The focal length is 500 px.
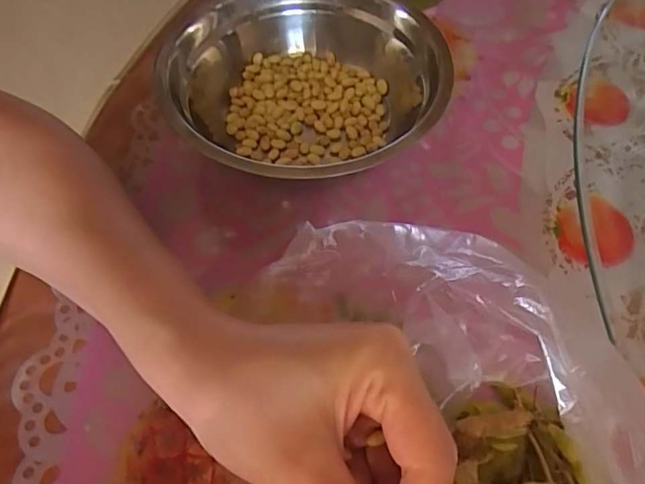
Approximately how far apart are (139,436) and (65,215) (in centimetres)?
10.8

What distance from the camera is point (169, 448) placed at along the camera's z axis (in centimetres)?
23.8

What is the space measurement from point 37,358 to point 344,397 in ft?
0.58

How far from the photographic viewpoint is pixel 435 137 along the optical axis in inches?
12.86

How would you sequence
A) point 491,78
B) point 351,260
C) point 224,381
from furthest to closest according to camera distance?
1. point 491,78
2. point 351,260
3. point 224,381

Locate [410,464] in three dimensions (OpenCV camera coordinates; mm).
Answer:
(28, 70, 158)

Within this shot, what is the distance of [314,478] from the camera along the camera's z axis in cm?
15.8

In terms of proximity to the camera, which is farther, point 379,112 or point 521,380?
point 379,112

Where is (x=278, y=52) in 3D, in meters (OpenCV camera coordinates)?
(-0.031, -0.133, 0.348)

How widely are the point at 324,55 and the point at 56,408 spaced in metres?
0.27

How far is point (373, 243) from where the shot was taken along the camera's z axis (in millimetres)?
205

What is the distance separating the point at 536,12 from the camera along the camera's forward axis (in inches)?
15.48

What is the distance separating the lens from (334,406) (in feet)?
0.54

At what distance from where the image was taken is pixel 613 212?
0.29 m

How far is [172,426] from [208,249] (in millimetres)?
97

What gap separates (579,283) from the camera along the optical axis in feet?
0.88

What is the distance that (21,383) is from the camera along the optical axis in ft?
0.83

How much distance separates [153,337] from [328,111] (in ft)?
0.66

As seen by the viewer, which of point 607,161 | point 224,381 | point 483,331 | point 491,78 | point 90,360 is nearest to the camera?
point 224,381

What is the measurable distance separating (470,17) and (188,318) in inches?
12.91

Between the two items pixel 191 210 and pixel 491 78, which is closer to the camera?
pixel 191 210

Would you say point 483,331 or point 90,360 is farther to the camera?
point 90,360

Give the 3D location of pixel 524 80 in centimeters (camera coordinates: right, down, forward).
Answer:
(14.8, -11.9, 35.6)
